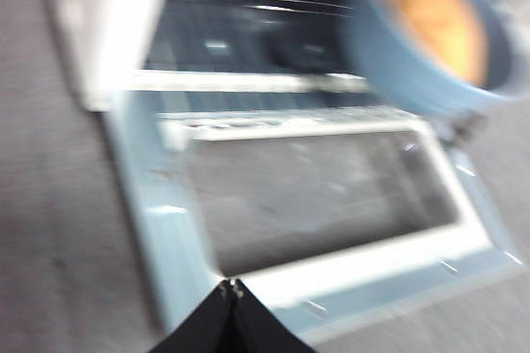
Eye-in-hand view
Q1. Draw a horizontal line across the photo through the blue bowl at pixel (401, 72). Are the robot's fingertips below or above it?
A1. Below.

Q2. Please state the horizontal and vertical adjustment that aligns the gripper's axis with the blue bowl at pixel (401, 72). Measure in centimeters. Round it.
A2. 11 centimeters right and 5 centimeters up.

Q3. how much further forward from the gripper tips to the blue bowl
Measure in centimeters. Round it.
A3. About 19 centimeters.

